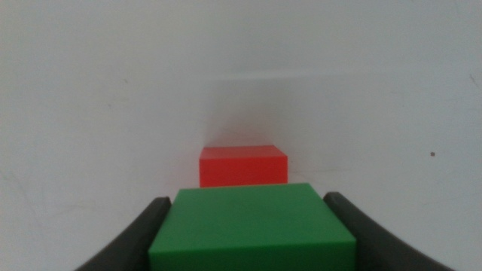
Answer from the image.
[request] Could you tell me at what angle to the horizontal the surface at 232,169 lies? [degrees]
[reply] Around 34°.
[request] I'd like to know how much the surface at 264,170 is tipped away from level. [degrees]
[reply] Around 33°.
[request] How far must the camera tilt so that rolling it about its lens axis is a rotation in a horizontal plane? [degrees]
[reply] Around 6°.
